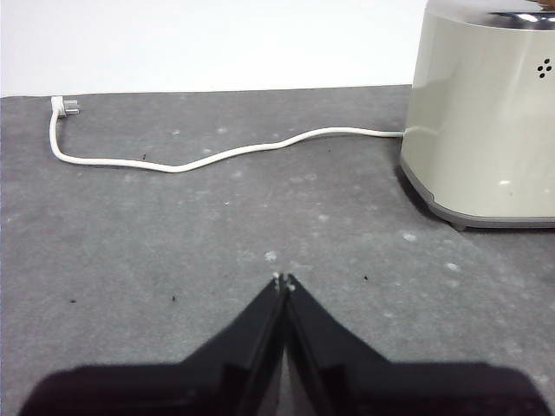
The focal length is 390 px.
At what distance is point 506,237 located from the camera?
0.345 m

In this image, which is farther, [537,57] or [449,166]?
[449,166]

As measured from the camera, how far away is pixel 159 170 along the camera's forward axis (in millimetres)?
454

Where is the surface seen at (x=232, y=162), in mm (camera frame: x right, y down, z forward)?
(-62, -55, 473)

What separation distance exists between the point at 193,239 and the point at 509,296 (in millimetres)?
251

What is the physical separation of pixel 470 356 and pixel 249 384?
8.48 inches

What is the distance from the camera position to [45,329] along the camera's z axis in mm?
264

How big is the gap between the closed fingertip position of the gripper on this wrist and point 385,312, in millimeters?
164

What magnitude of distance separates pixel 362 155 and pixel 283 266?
229mm

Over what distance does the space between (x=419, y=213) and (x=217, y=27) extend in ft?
1.641

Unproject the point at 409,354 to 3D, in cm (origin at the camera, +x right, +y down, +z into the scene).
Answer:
(7.8, 9.1, 24.5)

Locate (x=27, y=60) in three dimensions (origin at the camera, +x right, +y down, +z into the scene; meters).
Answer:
(-0.433, -0.251, 0.665)

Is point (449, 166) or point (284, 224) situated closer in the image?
point (449, 166)

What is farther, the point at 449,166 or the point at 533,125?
the point at 449,166

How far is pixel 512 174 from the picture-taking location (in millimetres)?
308

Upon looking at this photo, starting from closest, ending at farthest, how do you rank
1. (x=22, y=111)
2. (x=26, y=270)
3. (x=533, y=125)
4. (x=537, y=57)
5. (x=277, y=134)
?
(x=537, y=57)
(x=533, y=125)
(x=26, y=270)
(x=277, y=134)
(x=22, y=111)

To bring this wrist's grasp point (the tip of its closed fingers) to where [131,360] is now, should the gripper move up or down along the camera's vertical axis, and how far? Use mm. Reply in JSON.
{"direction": "down", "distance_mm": 66}

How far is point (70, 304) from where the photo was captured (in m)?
0.283

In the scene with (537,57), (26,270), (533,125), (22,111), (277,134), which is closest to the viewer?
(537,57)

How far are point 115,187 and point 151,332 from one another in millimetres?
214

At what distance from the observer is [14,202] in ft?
1.314

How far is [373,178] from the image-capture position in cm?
43.7

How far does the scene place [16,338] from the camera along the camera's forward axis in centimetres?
25.8

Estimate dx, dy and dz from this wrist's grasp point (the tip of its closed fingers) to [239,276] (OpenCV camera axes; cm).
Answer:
(-3.4, 2.6, 17.2)

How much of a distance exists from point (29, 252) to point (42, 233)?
0.090 feet

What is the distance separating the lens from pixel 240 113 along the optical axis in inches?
24.53

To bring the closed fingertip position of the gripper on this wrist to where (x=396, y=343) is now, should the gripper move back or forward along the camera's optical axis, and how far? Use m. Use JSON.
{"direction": "forward", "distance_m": 0.119}
